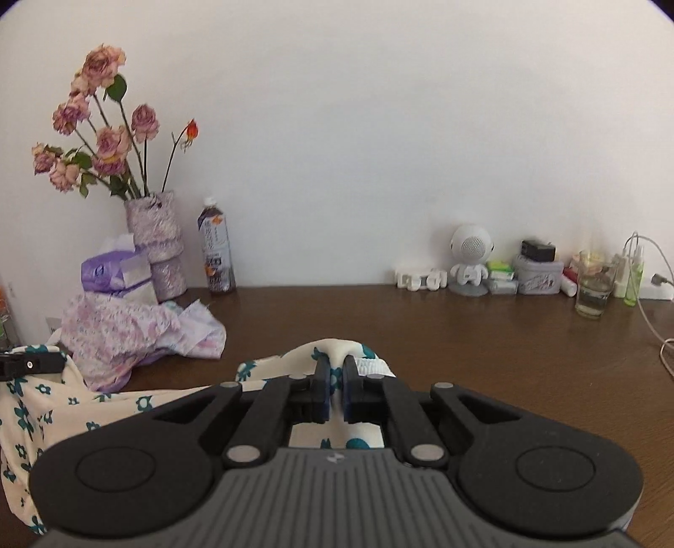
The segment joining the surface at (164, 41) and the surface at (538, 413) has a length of 1037 millimetres.
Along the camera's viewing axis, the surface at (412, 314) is 529 millimetres out.
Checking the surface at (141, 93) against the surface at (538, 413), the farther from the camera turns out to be the surface at (141, 93).
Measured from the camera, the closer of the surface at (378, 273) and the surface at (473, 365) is the surface at (473, 365).
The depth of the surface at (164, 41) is 528 millimetres.
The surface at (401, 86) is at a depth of 532 millimetres.
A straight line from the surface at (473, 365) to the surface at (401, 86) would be 529 millimetres long.
